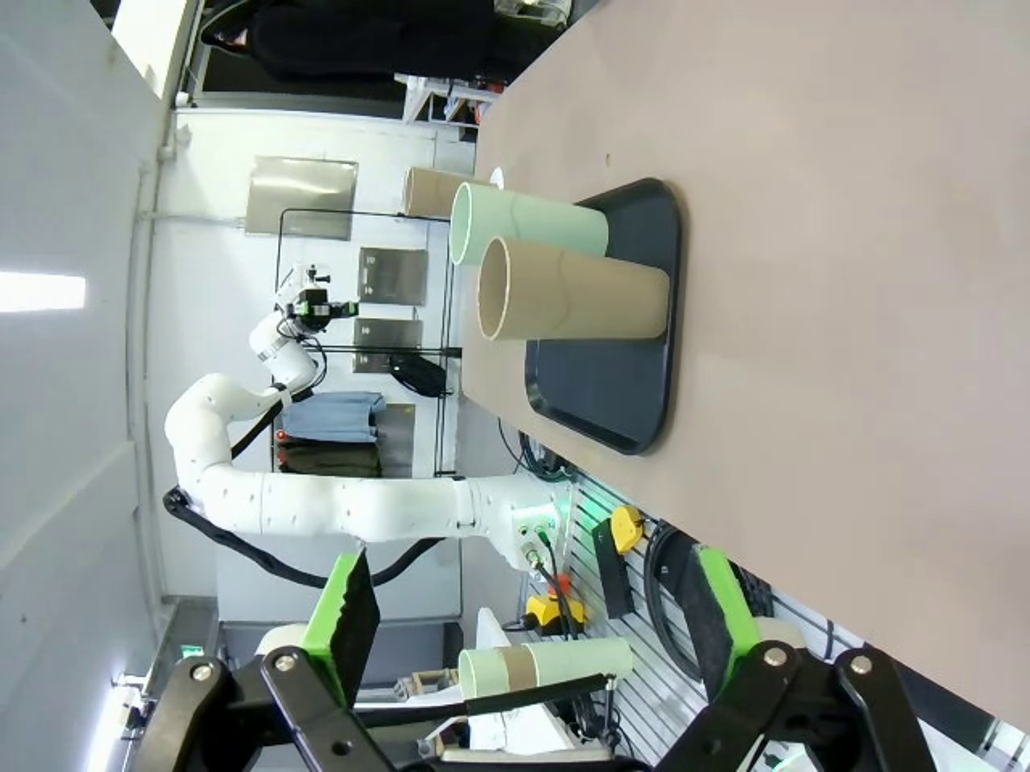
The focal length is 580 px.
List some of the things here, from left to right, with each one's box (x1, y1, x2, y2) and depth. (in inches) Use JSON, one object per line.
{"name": "blue folded cloth", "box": [283, 392, 385, 442], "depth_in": 156.9}
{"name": "black bag", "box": [389, 354, 452, 399], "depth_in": 164.7}
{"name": "beige cup", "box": [404, 167, 476, 219], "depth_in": 36.8}
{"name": "light green cup", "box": [449, 183, 608, 265], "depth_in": 21.4}
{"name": "beige cup", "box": [476, 238, 670, 339], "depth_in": 17.1}
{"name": "black tray", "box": [525, 179, 686, 455], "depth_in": 23.2}

